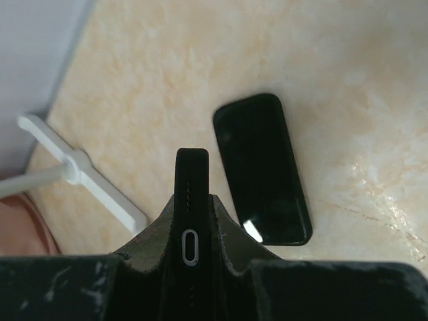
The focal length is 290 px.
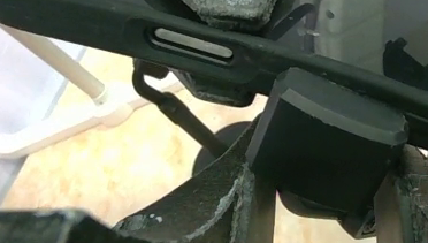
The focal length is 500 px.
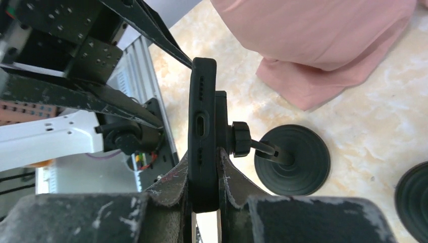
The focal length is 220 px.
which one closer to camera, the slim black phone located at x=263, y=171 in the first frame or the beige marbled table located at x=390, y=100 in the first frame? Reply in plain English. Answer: The beige marbled table is closest.
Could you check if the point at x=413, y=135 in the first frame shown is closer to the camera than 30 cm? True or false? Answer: True
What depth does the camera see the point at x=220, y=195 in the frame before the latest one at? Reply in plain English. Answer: 9.1 cm, roughly.
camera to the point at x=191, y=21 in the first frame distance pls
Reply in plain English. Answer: The point at x=191, y=21 in the first frame sits about 30.2 cm away.
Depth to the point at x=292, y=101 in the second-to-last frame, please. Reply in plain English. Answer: Looks like 9.3 cm.
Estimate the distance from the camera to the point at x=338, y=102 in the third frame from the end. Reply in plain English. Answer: I'd say 24.0 cm.
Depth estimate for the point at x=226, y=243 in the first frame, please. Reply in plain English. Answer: Around 8.5 cm.
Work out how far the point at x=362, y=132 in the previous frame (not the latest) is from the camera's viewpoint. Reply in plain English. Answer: The depth is 9.1 cm.
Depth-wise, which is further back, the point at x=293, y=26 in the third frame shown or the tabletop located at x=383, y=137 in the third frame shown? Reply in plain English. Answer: The tabletop located at x=383, y=137 in the third frame shown.
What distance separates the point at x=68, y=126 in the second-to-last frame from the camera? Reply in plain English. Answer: The depth is 74.3 cm.
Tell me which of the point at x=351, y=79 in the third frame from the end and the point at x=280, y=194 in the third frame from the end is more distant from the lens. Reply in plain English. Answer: Probably the point at x=280, y=194 in the third frame from the end.
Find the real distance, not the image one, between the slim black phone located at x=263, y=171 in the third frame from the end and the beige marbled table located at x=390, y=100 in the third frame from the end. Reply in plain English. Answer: Just about 11.9 cm.
